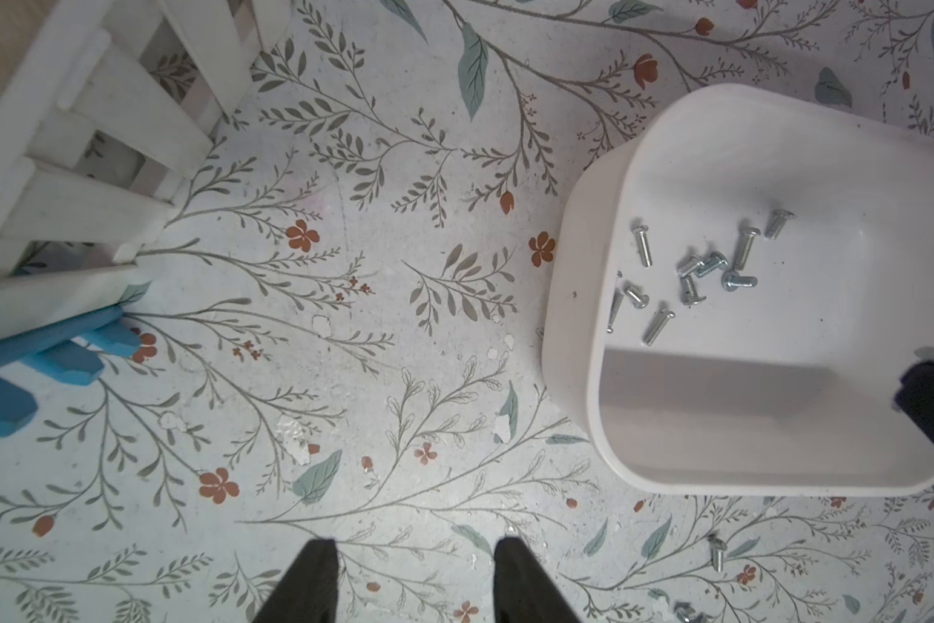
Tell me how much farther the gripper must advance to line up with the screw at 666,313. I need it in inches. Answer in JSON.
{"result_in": 6.0}
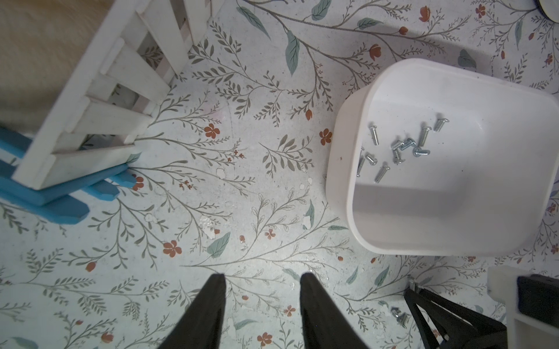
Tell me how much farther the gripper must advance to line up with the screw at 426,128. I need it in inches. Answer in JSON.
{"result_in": 6.8}
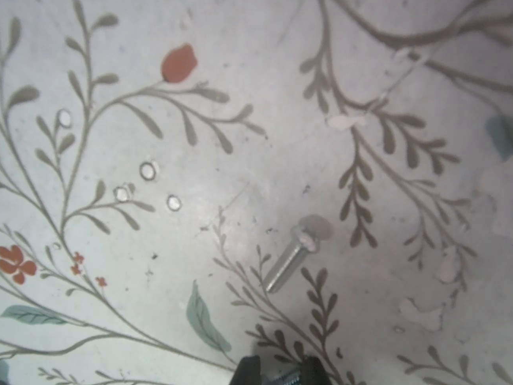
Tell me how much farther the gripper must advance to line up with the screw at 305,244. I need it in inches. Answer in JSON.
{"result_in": 0.4}
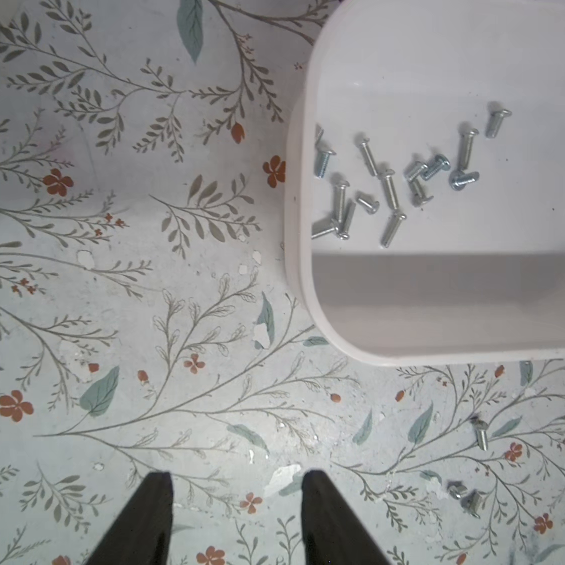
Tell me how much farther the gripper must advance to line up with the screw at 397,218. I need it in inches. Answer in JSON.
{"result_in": 6.0}
